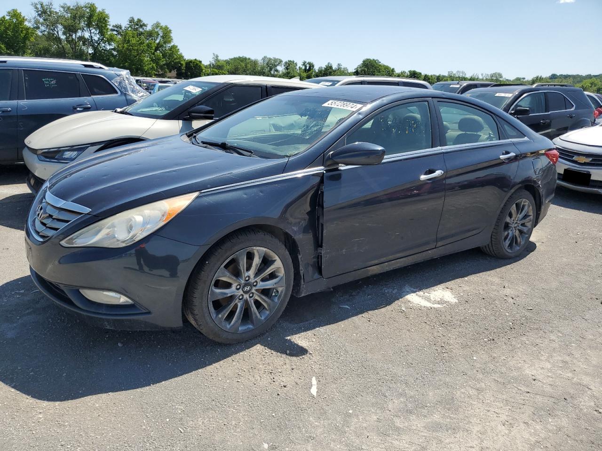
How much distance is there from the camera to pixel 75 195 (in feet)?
9.96

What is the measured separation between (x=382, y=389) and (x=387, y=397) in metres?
0.07

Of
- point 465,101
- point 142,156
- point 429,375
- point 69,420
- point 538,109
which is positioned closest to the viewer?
point 69,420

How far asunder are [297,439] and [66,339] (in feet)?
5.44

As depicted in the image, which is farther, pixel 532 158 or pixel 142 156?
pixel 532 158

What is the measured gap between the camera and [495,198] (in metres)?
4.51

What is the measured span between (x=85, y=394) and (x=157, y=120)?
4.20 meters

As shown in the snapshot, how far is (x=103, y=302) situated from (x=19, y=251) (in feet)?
7.29

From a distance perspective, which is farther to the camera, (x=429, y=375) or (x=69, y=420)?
(x=429, y=375)

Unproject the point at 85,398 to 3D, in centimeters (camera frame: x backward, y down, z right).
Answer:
(-260, 91, -114)

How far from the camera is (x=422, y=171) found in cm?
388

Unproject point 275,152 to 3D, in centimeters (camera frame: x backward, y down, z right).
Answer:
(-351, -52, -18)

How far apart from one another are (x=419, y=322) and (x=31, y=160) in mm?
4614

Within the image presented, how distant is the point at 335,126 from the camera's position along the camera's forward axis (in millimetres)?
3615

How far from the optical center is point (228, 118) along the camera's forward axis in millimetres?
4512

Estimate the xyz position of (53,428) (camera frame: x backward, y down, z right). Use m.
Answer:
(-2.36, 0.98, -1.19)

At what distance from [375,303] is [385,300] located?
0.11m

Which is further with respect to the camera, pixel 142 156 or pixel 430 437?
pixel 142 156

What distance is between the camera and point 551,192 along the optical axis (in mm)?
5199

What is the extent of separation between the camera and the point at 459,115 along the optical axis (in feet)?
14.5

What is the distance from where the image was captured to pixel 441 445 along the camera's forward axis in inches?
94.9

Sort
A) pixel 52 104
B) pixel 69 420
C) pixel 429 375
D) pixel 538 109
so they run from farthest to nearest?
pixel 538 109 > pixel 52 104 > pixel 429 375 > pixel 69 420

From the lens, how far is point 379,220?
3.63 metres
